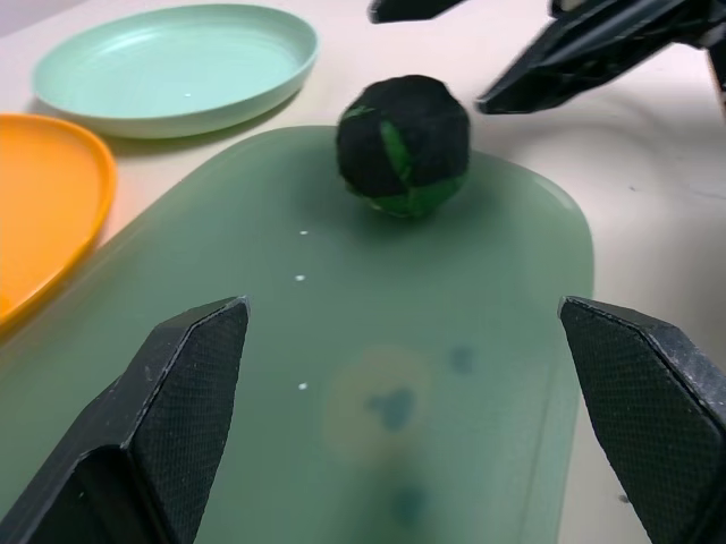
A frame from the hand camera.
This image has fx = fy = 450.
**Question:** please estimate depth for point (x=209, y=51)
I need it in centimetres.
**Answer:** 35.9 centimetres

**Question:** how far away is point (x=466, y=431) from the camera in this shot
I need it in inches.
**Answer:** 5.8 inches

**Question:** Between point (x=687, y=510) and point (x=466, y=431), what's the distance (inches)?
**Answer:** 3.5 inches

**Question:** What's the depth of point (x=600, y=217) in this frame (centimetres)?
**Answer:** 21.5 centimetres

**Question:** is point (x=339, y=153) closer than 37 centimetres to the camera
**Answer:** yes

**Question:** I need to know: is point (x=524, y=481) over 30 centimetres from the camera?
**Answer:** no

